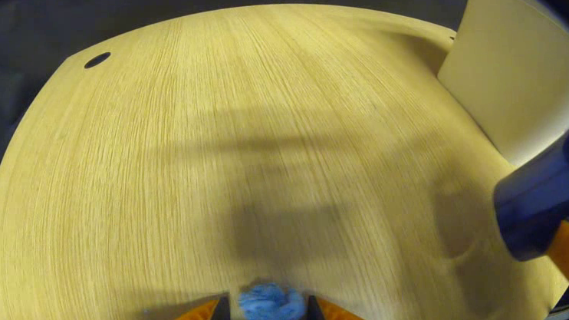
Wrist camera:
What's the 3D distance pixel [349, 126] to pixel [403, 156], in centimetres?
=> 5.2
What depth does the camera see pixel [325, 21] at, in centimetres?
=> 36.0
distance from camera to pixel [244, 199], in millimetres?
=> 151
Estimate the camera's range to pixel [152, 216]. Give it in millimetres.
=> 139
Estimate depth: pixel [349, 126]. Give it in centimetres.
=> 19.6
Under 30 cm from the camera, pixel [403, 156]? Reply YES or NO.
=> YES
